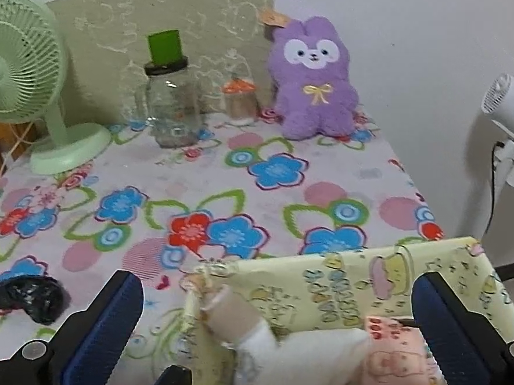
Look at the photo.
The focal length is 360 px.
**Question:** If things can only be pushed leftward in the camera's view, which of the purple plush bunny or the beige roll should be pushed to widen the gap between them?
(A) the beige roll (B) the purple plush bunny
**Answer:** (A)

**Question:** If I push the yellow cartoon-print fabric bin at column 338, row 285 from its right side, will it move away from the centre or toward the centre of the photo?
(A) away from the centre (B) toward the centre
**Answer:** (B)

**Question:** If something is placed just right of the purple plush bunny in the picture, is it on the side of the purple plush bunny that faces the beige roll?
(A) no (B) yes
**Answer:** (A)

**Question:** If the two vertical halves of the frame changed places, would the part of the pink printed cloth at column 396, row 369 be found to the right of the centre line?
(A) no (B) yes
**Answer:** (A)

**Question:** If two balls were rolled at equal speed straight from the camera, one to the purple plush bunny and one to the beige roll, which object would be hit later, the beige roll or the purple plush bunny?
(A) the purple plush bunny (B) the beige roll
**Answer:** (A)

